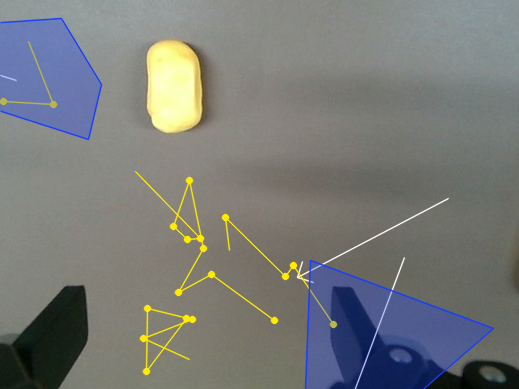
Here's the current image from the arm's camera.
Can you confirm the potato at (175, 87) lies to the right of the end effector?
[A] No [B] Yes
A
